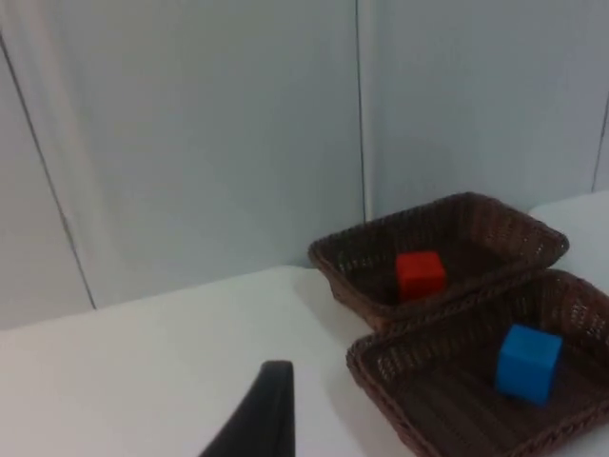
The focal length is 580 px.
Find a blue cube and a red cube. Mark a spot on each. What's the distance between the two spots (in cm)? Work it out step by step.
Blue cube: pixel (529, 352), depth ~ 56.8 cm
Red cube: pixel (420, 270), depth ~ 69.3 cm
Gap in the image plane ~ 10.8 cm
Depth gap = 69.3 - 56.8 = 12.5 cm
Total distance = sqrt(gap in the image plane**2 + depth gap**2) = sqrt(10.8**2 + 12.5**2) = 16.5 cm
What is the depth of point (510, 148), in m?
0.874
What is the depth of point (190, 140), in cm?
72.1
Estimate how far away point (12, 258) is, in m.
0.725
